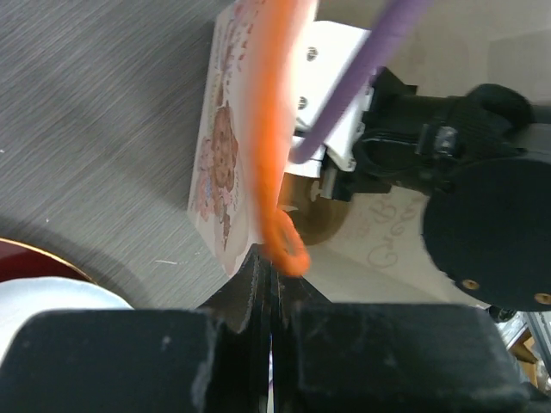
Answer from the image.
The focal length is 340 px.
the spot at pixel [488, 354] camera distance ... 0.032 meters
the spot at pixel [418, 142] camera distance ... 0.181 meters
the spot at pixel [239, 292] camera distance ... 0.089 meters
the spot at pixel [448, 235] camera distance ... 0.123 meters
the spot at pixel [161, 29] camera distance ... 0.330 meters
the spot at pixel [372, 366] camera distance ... 0.031 meters
